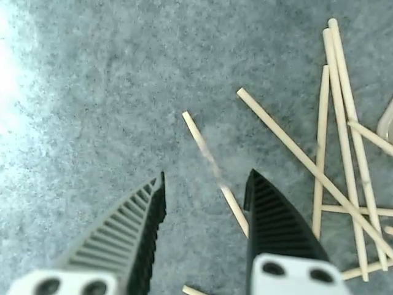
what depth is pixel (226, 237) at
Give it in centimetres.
20.1 cm
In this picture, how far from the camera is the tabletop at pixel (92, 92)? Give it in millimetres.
182 mm
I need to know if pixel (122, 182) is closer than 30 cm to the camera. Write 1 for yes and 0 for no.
1
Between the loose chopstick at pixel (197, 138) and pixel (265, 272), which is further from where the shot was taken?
The loose chopstick at pixel (197, 138)
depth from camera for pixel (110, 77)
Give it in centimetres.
18.1 cm
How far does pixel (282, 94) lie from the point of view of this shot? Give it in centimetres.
18.7 cm
